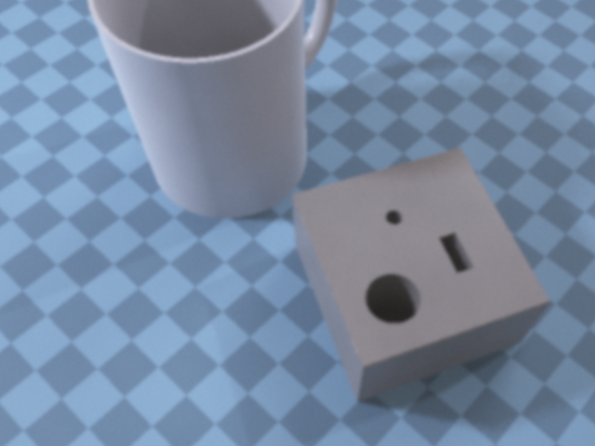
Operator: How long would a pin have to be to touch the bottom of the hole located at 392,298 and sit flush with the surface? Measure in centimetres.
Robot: 3.1
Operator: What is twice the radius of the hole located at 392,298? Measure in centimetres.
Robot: 2.1
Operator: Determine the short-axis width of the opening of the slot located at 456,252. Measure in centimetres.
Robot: 0.7
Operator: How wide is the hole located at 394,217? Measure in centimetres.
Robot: 0.7
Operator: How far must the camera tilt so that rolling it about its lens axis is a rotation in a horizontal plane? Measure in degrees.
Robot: 33
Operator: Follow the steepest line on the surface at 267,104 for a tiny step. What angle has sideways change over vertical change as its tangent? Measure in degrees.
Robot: 1
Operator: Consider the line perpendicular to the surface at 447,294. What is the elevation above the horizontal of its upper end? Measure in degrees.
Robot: 90
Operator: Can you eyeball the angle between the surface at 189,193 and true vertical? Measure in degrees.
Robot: 1
